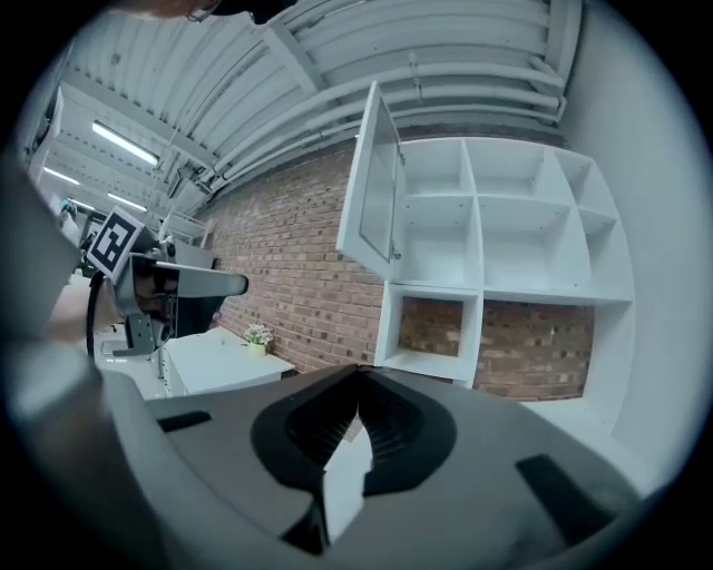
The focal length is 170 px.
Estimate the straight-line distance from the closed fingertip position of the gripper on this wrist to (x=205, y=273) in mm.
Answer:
164

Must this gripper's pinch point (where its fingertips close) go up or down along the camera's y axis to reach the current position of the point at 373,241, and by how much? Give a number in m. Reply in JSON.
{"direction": "up", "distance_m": 0.151}

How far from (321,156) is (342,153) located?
227 mm

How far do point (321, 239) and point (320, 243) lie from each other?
0.024 meters

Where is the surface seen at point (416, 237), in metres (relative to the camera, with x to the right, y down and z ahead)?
(0.276, -0.216, 0.765)

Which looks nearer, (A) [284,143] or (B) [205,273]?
(B) [205,273]

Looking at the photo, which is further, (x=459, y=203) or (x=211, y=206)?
(x=211, y=206)

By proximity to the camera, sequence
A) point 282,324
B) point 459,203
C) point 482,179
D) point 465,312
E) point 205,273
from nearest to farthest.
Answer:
point 205,273 < point 459,203 < point 465,312 < point 482,179 < point 282,324

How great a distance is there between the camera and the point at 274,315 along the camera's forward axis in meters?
1.121

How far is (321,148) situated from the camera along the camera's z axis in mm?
1299

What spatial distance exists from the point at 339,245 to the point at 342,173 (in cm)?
114.4

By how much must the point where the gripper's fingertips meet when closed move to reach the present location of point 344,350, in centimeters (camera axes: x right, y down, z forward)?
(-6.7, 31.5, 77.1)

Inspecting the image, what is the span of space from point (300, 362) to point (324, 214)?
997 mm

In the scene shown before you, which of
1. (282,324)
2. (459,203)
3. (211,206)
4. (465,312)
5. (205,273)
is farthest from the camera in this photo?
(211,206)

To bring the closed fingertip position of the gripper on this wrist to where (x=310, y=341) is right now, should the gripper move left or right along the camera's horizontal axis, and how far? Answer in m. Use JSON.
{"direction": "left", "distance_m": 0.285}

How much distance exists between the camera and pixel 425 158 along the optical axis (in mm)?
664

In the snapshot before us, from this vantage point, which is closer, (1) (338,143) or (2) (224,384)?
(2) (224,384)

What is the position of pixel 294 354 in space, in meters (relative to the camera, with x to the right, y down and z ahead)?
(-0.410, 0.464, 0.998)

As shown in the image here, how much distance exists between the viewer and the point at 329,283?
0.990 m

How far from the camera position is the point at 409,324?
77.5cm

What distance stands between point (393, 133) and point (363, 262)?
573mm

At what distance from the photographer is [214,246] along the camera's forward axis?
179.3cm

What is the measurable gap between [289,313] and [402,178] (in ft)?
3.328

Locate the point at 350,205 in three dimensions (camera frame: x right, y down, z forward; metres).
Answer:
(-0.014, -0.137, 0.281)

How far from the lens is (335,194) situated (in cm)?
110.3

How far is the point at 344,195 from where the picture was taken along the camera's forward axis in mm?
1071

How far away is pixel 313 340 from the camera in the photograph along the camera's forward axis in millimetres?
963
